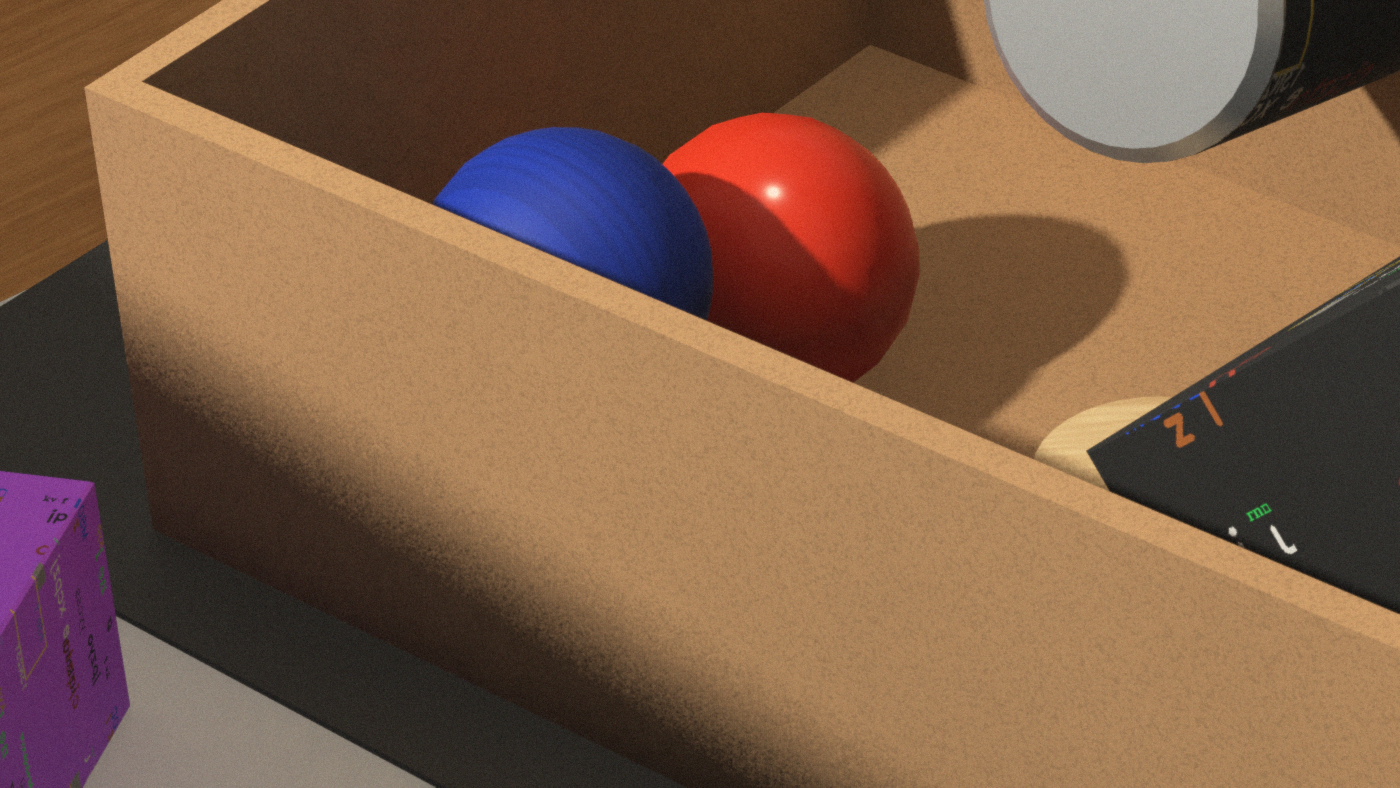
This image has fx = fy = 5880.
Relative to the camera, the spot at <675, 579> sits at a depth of 1.2 meters.
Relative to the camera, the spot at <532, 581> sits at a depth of 1.3 meters.
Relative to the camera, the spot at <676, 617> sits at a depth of 1.2 meters.
